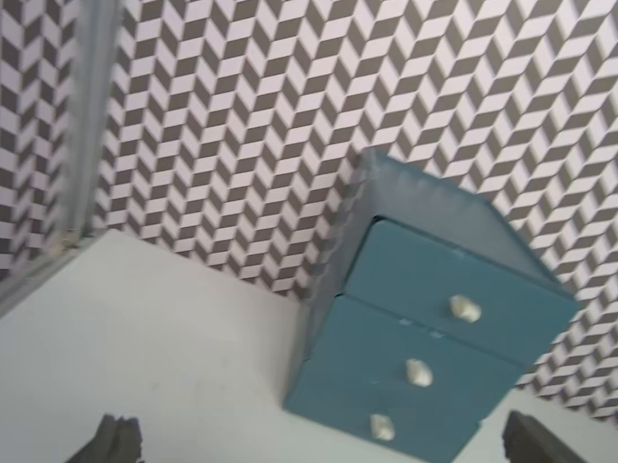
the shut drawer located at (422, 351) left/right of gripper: right
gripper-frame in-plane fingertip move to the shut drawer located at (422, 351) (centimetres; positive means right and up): [11.5, -17.8]
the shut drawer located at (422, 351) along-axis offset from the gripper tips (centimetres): 18.7
